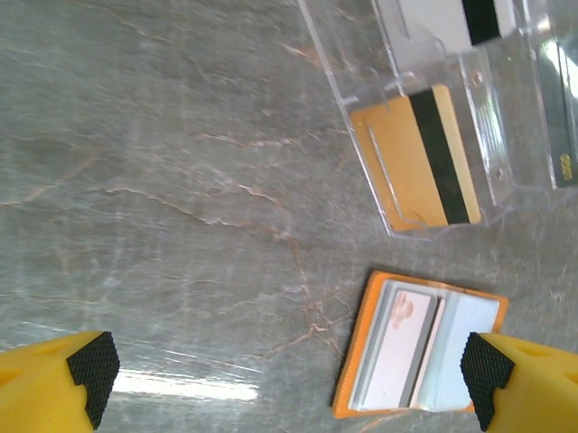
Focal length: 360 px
How far off is the pale grey-white credit card at [406, 347] from whoever took this picture? [centimeters] A rough figure will do. Digits only.
Answer: 26
Which object has the greater depth, pixel [209, 365] or the white striped card at [447, 16]?
Answer: pixel [209, 365]
Check the photo: how much farther is pixel [173, 103] than pixel [89, 360]? [centimeters] A rough figure will do. Digits only.
Answer: 9
how far apart the pale grey-white credit card at [406, 347] and the white striped card at [447, 16]
[centimeters] A rough figure will do. Digits only.
Answer: 21
Need depth of pixel [343, 365] from the camera. [centimeters] A rough figure will do. Digits only.
Answer: 25
